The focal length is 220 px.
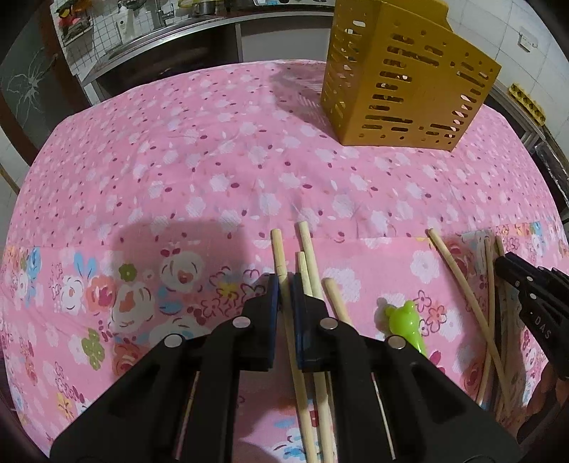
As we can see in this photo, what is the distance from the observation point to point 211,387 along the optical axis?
0.140 feet

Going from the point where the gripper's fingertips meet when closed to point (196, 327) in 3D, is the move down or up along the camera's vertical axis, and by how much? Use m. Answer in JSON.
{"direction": "down", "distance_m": 0.024}

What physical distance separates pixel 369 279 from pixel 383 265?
1.4 centimetres

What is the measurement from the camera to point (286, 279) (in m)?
0.12

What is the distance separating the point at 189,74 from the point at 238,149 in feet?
0.66

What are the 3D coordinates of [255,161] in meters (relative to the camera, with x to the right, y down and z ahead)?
(-0.023, -0.050, 0.164)

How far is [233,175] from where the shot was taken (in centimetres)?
15.8

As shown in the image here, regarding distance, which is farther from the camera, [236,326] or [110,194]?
[110,194]

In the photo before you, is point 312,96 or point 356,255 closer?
point 356,255

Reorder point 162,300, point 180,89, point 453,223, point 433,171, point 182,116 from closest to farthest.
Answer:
point 162,300
point 453,223
point 433,171
point 182,116
point 180,89

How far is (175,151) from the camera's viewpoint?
169mm

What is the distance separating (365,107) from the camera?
0.469 feet

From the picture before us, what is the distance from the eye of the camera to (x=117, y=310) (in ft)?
0.36

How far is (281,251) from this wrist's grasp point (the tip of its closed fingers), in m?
0.02

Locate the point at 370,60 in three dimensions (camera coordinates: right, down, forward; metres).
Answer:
(0.057, -0.109, 0.106)

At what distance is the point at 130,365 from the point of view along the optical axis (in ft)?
0.31

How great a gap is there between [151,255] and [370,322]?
5.77 inches

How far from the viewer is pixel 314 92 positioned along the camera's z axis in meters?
0.21

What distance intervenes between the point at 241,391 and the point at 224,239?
0.09 meters

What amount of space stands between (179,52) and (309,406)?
102.4cm

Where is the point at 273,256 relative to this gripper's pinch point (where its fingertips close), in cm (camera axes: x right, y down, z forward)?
(-0.6, -1.7, 0.2)

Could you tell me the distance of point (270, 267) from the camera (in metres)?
0.13

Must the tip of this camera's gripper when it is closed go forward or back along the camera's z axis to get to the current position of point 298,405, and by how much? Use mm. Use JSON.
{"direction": "back", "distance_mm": 38}

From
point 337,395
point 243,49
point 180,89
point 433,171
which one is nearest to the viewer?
point 337,395

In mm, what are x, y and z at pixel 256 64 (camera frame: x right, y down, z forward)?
(-39, -229, 247)

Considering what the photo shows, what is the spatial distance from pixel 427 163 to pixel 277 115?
0.503 feet
